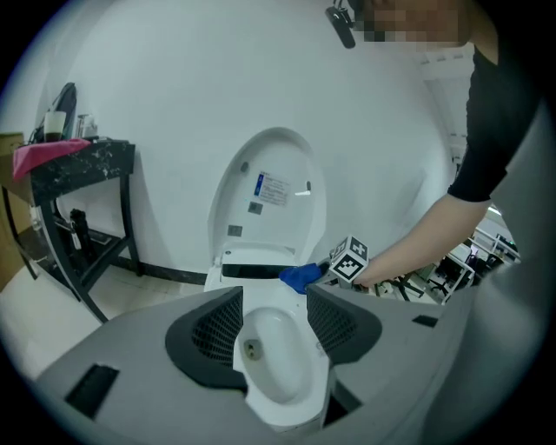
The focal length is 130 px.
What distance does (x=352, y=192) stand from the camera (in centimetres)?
74.0

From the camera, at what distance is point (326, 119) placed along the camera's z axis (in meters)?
0.53

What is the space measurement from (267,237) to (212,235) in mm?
207

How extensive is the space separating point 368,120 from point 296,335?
1156mm

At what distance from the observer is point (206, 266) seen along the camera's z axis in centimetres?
74.9

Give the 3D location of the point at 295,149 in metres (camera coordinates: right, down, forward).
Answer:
(0.068, -0.283, 0.474)

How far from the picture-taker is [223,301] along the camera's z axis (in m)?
0.08

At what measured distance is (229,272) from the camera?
413 mm

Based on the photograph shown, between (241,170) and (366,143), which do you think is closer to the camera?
(241,170)

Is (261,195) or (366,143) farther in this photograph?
(366,143)

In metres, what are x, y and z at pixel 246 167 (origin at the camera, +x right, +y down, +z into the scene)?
(-0.109, -0.183, 0.421)

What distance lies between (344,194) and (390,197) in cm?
52.0

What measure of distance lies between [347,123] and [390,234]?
1.08m

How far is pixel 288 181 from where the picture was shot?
497 mm

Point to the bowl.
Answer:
[268,356]

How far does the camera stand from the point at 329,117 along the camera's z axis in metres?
0.53

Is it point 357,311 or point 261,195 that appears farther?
point 261,195

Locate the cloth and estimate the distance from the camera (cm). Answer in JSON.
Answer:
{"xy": [303, 276], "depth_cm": 35.8}

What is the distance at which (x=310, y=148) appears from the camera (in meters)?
0.46

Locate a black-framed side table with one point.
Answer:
(78,164)
